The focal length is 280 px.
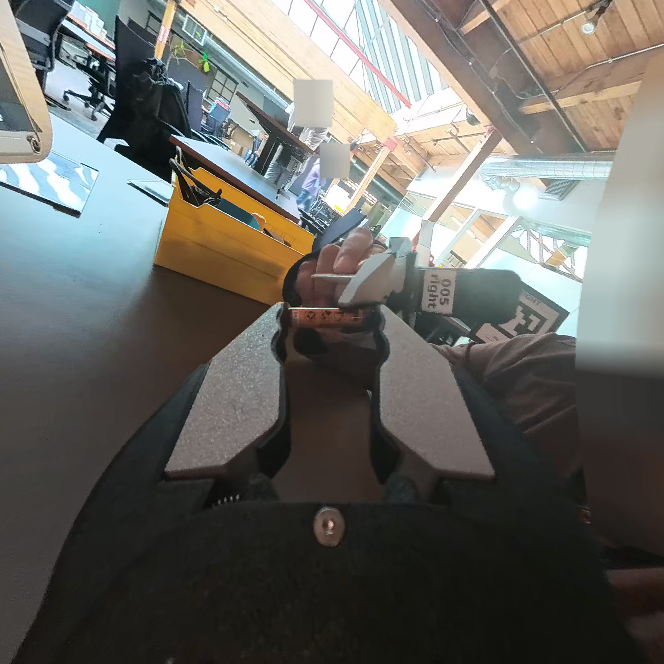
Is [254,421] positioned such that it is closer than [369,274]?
Yes

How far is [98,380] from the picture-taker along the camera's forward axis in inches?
7.71

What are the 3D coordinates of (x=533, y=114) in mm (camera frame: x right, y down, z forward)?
(2692, -2899, 3716)

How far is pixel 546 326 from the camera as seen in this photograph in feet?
3.534

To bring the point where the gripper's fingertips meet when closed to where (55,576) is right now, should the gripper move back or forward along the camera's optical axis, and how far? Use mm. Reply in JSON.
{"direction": "back", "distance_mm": 105}

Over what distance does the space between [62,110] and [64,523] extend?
188.10 inches

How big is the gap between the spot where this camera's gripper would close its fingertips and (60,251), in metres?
0.299

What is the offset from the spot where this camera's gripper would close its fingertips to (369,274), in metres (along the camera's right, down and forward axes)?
(0.021, -0.017, 0.002)

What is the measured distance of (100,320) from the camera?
23.7 centimetres

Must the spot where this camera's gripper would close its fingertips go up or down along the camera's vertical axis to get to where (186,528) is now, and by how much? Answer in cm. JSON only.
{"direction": "down", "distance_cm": 4.9}

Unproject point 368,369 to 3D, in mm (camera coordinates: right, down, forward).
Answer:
(53, 55, 412)

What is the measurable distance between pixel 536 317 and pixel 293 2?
23.064 feet

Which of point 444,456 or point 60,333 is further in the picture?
point 60,333

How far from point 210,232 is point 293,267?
5.94 inches

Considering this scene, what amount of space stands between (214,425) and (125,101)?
2.261m

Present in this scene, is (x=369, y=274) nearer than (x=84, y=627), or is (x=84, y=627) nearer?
(x=84, y=627)

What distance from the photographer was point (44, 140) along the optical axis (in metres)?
0.248

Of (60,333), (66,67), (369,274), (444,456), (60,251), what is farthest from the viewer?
(66,67)

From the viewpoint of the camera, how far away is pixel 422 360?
3.72 inches

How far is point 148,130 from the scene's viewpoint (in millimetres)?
1580

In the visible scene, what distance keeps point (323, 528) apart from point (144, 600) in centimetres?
2.9

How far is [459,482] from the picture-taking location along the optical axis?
0.061 meters

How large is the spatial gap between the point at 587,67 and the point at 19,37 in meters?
4.796

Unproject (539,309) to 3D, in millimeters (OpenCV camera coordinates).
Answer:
(808, -89, 1083)

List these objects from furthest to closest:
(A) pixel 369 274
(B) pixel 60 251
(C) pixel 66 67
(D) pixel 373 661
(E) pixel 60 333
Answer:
(C) pixel 66 67
(B) pixel 60 251
(E) pixel 60 333
(A) pixel 369 274
(D) pixel 373 661

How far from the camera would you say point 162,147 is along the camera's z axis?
166.4 centimetres

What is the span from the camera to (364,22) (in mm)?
4706
